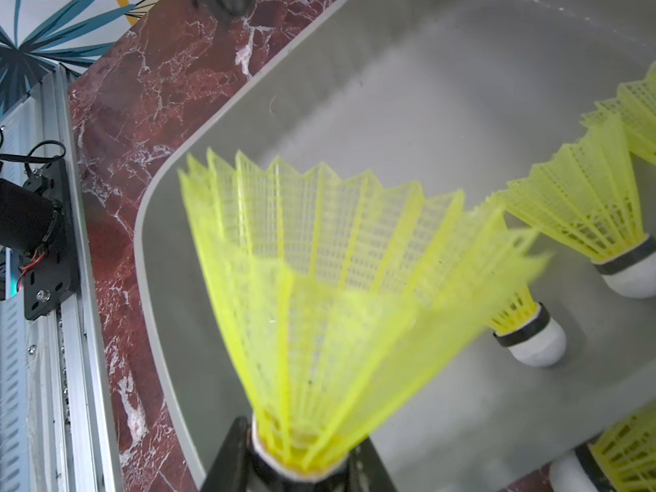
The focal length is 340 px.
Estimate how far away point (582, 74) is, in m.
0.217
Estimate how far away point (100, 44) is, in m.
0.574
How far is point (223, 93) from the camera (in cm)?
36.9
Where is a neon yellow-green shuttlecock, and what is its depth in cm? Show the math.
Position in the image: (574, 199)
Edges: (554, 155), (651, 295)
Apparent span = √((651 − 554)² + (295 − 155)²) = 170 px
True span ≈ 7.6 cm
Depth = focal length × true span / apparent span = 340 × 7.6 / 170 = 15.2 cm
